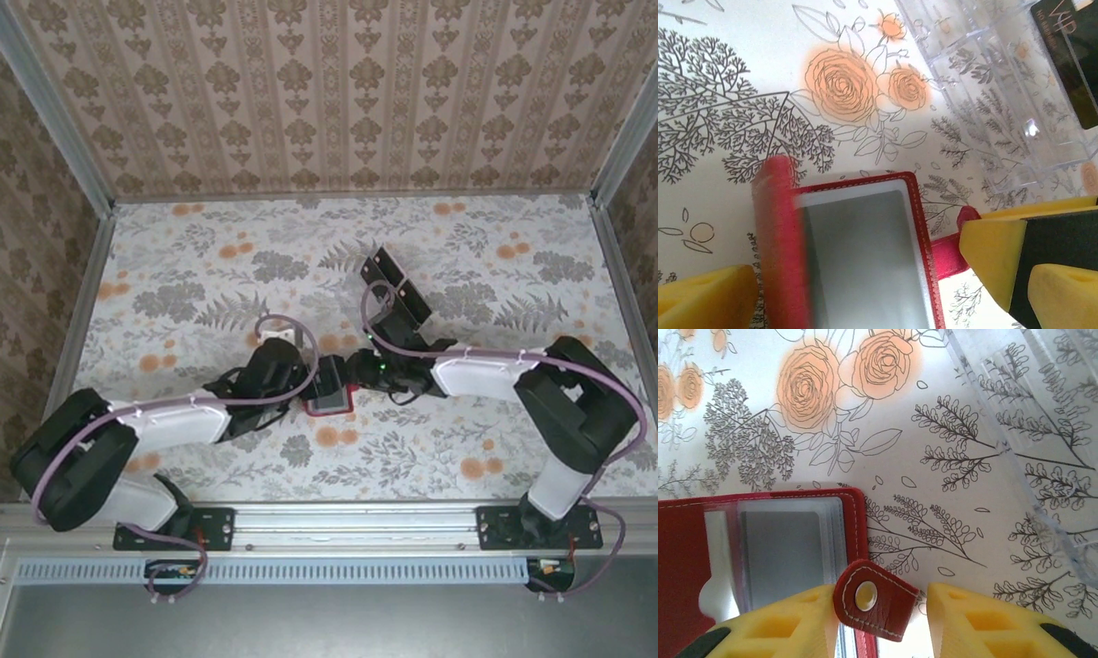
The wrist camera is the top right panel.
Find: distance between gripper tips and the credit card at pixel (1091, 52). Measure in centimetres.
17.5 centimetres
